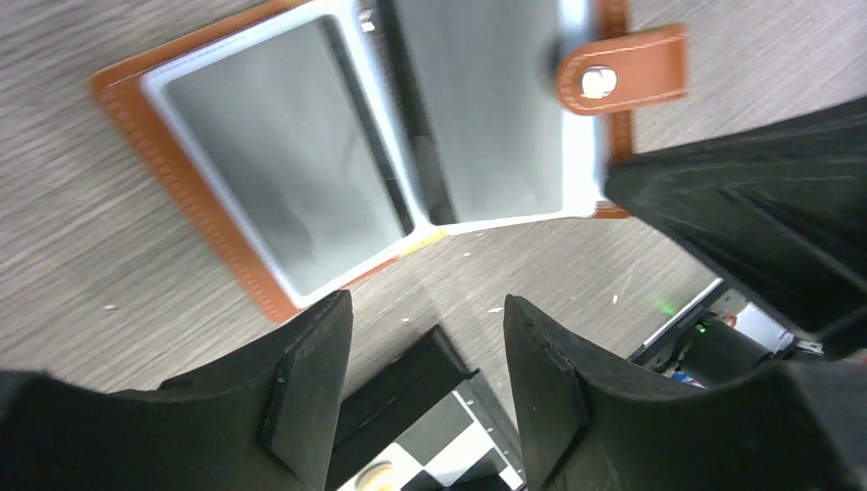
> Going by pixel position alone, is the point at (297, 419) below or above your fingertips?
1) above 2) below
2)
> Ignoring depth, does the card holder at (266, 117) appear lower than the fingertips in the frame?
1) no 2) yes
1)
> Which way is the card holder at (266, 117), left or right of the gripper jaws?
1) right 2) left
2)
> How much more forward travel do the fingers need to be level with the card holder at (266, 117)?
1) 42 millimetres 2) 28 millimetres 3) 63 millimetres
1)
